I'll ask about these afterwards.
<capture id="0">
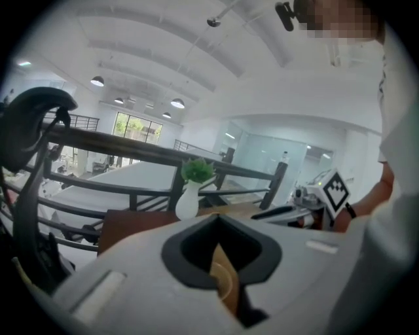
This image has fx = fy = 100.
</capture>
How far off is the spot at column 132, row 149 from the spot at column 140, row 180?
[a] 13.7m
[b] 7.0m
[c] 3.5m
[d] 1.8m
[d] 1.8m

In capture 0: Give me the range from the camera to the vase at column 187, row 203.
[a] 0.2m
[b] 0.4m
[b] 0.4m

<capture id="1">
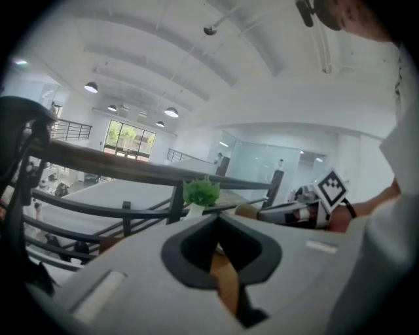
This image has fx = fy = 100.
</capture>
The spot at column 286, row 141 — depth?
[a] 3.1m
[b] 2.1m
[a] 3.1m

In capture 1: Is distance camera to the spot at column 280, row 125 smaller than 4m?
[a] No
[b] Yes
[b] Yes

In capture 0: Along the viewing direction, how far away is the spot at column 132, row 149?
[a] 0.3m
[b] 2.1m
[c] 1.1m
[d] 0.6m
[a] 0.3m

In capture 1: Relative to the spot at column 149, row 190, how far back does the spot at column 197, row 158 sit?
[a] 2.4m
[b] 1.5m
[a] 2.4m

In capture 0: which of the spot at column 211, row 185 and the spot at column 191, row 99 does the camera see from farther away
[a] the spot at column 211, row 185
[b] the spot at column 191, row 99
[b] the spot at column 191, row 99

